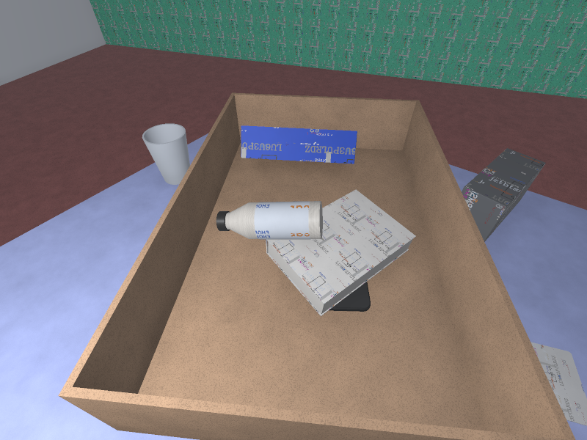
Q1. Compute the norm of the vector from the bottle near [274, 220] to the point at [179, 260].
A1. 15.2 centimetres

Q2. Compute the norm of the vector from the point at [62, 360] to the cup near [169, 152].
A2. 36.0 centimetres

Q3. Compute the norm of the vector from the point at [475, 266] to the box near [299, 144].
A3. 33.6 centimetres

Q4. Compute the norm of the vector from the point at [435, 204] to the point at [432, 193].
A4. 2.6 centimetres

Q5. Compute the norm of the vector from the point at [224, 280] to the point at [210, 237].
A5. 9.4 centimetres

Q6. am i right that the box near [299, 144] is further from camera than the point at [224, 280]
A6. Yes

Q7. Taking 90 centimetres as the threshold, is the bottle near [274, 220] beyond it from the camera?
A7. No

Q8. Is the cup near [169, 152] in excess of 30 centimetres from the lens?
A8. Yes

